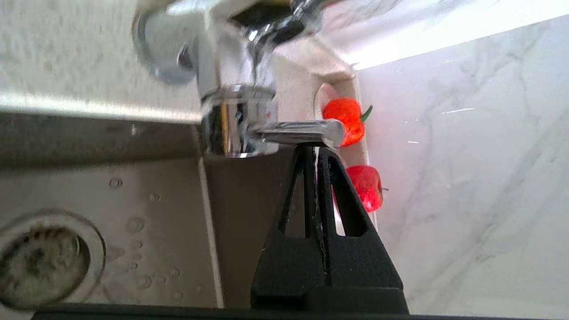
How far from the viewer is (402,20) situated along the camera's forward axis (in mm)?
371

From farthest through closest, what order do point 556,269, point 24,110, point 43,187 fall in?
point 556,269
point 43,187
point 24,110

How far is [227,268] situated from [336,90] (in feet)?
1.248

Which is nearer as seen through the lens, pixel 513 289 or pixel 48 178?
pixel 48 178

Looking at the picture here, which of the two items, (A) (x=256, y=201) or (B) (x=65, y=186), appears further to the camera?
(A) (x=256, y=201)

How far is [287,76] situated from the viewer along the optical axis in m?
0.399

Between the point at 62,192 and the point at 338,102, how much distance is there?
15.73 inches

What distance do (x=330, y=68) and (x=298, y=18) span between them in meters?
0.335

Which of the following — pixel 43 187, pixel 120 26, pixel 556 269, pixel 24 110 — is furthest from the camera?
pixel 556 269

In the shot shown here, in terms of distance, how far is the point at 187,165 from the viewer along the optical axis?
485 mm

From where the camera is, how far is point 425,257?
496 millimetres

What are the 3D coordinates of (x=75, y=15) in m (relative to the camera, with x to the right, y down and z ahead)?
(-0.114, -0.081, 0.155)

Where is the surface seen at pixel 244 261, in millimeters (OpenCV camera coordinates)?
(-70, 169, 500)

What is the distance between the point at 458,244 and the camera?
1.551 feet

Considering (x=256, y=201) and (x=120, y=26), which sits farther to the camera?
(x=256, y=201)

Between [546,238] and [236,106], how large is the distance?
1.656ft

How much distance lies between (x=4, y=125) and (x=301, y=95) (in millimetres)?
340

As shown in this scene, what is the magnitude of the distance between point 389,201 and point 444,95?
203 millimetres

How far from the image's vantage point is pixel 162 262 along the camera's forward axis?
15.93 inches

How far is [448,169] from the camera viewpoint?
47.7cm

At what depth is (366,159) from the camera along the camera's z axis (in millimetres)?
530

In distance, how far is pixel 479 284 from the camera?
46.0 centimetres

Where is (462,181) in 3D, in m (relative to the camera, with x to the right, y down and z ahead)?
(0.290, 0.028, 0.468)
